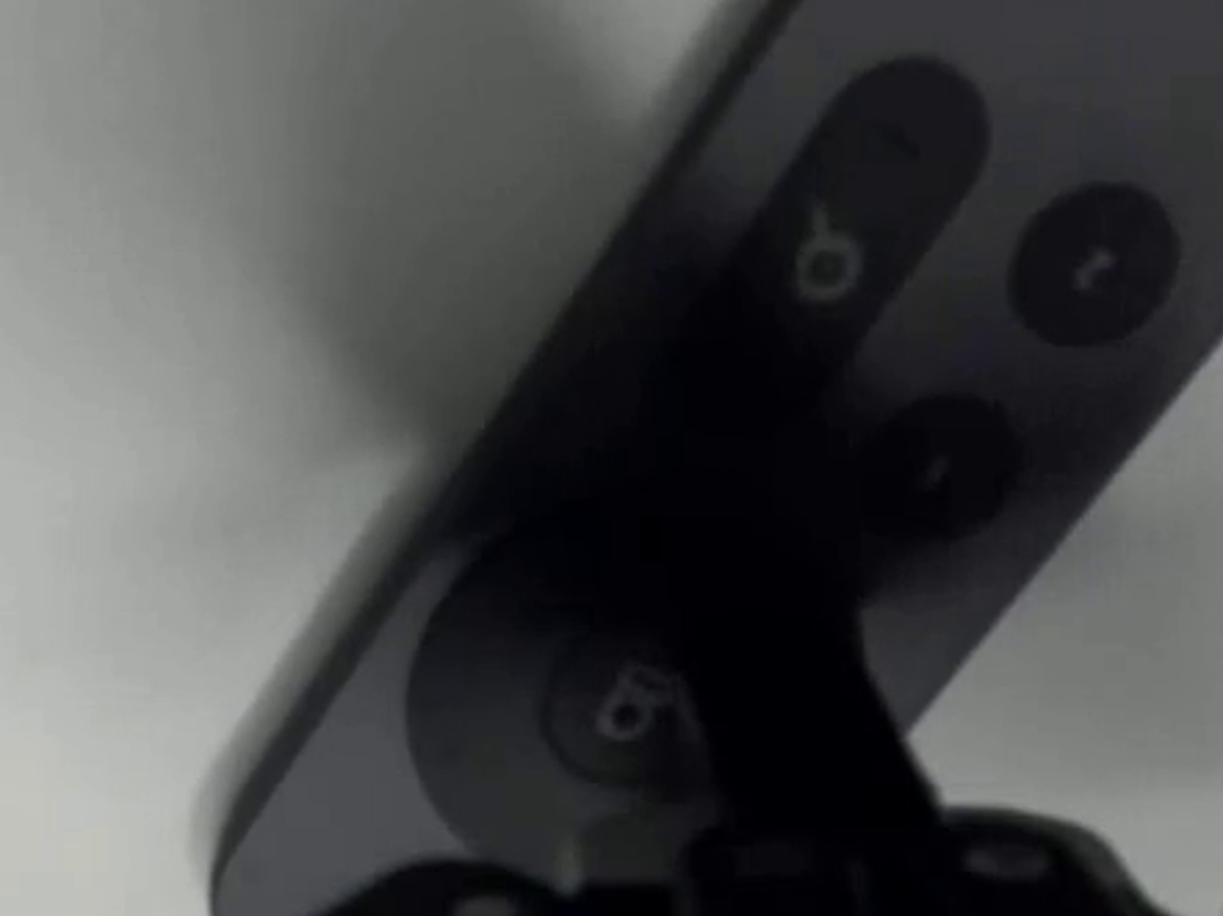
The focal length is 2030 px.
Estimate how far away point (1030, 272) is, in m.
0.16
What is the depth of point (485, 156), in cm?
15.7
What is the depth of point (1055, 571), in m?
0.18
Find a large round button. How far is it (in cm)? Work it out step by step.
Pixel: (1105, 253)
Edges: (1014, 267), (1177, 267)
Size in the image = 1177 - 1014 = 163 px
True size ≈ 1.4 cm
Distance from the camera = focal length · true size / size in the image = 2030 · 1.4 / 163 = 17.4 cm
